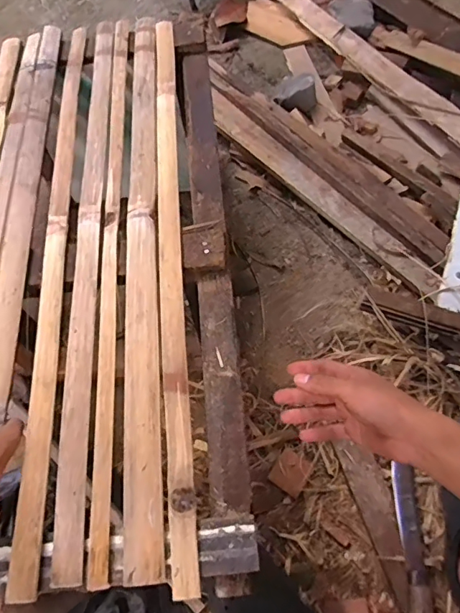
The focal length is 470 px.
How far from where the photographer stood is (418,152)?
1.064 metres

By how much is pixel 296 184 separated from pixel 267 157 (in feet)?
0.308

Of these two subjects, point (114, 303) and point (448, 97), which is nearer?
point (114, 303)

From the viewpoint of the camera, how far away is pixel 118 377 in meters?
0.529

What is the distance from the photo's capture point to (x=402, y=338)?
33.25 inches

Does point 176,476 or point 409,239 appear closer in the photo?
point 176,476

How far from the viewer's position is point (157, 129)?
0.688m

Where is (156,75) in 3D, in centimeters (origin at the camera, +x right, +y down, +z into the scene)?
(-11.5, -35.9, 73.0)

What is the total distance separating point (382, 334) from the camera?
0.878m

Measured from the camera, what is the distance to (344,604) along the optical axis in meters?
0.741

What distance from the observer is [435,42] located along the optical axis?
1.119m

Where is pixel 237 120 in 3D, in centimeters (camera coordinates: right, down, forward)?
(1.8, -43.3, 109.6)

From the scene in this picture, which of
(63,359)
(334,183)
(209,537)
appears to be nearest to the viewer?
(209,537)

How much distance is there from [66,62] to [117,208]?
12.95 inches

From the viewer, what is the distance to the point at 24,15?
1.406 metres

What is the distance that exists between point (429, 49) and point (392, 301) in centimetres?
65.2

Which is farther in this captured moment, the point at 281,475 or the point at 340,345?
the point at 340,345

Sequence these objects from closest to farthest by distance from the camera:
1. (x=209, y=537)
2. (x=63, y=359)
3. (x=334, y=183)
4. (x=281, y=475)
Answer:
(x=209, y=537)
(x=63, y=359)
(x=281, y=475)
(x=334, y=183)

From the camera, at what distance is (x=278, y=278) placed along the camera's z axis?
98.4 centimetres

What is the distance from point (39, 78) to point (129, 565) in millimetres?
702

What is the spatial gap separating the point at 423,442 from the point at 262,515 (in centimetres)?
46.9

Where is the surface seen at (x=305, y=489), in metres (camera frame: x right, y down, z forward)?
(0.131, 0.317, 0.822)

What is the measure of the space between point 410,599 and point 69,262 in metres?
0.680
